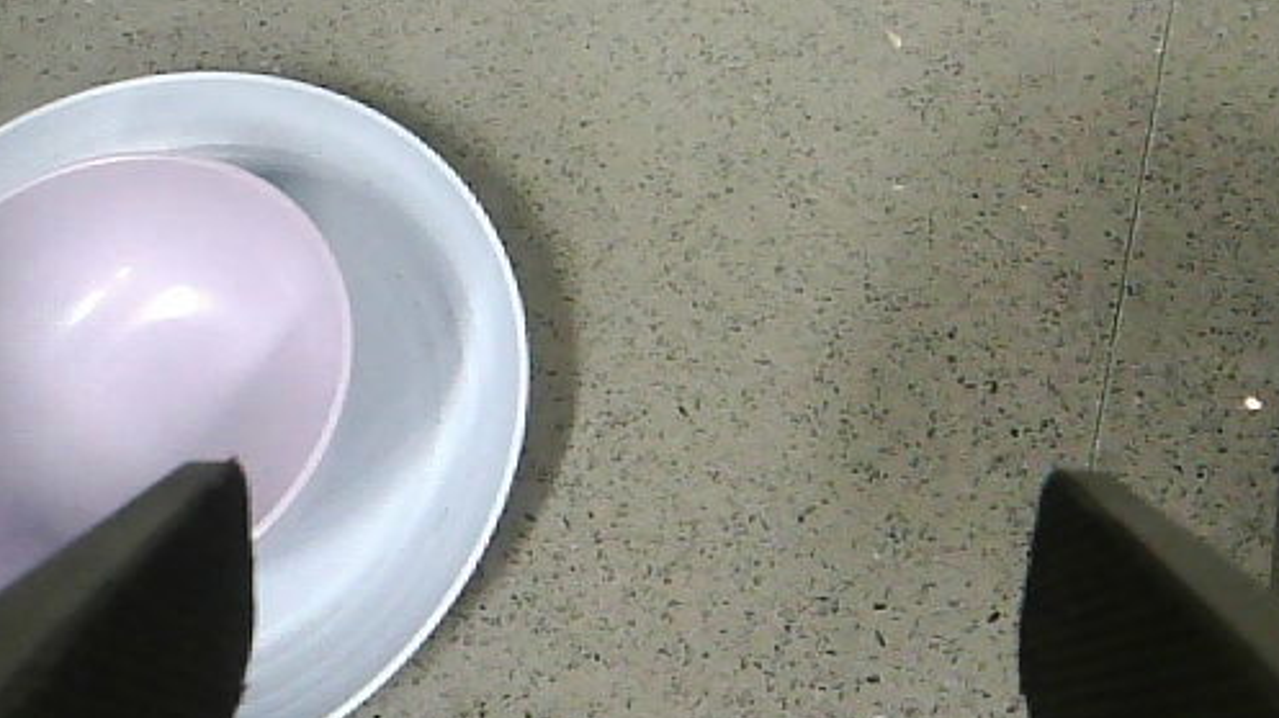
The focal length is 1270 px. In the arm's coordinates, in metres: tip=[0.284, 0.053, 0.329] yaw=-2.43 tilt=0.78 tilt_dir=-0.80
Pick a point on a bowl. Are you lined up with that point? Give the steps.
Bowl: pixel (140, 317)
Spot straight below the gripper: (685, 715)
Error right in the image: about -0.175 m
Error up in the image: about 0.120 m
Image right, in the arm's axes = (cos(yaw), sin(yaw)) = (cos(-2.43), sin(-2.43)) = (-0.757, -0.653)
Image up, in the arm's axes = (-sin(yaw), cos(yaw)) = (0.653, -0.757)
Move = error right * image right + error up * image up = -0.175 * (-0.757, -0.653) + 0.120 * (0.653, -0.757) = (0.211, 0.023) m
Target = tip + move = (0.284, 0.053) + (0.211, 0.023) = (0.495, 0.076) m
Distance to move = sqrt(0.211^2 + 0.023^2) = 0.212 m
Lined up (within 0.02 m)? 0.212 >= 0.02, so no
